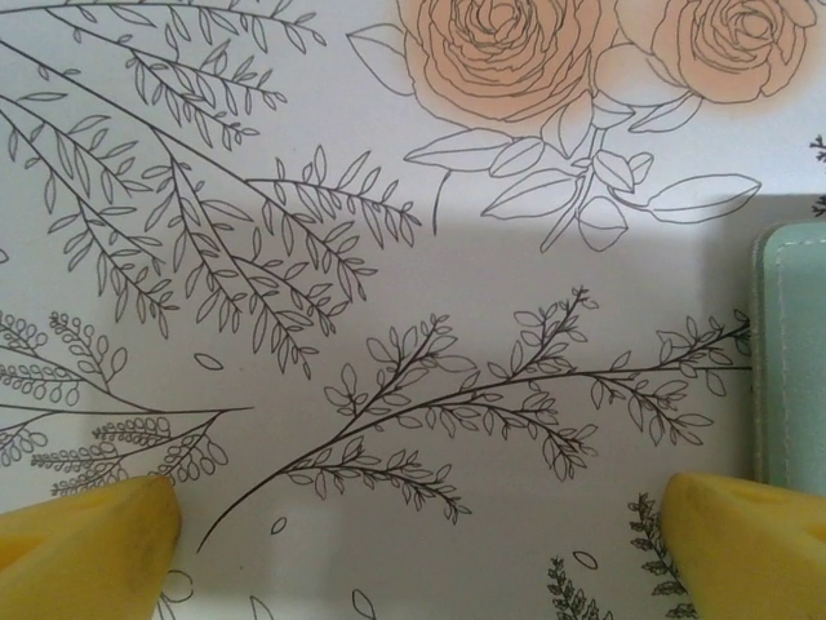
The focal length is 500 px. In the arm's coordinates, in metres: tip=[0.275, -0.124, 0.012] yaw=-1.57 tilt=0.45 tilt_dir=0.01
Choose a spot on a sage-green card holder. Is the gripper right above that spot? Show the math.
Sage-green card holder: pixel (790, 255)
Where the gripper would land: (427, 494)
Gap right in the image ~ 0.061 m
Gap up in the image ~ 0.043 m
Image right, in the arm's axes = (cos(yaw), sin(yaw)) = (cos(-1.57), sin(-1.57)) = (0.001, -1.000)
Image up, in the arm's axes = (-sin(yaw), cos(yaw)) = (1.000, 0.001)
Move = gap right * image right + gap up * image up = 0.061 * (0.001, -1.000) + 0.043 * (1.000, 0.001) = (0.043, -0.061) m
Goal = tip + move = (0.275, -0.124) + (0.043, -0.061) = (0.318, -0.185) m
Length of the move = sqrt(0.043**2 + (-0.061)**2) = 0.075 m
Lined up (within 0.02 m)? 0.075 >= 0.02, so no
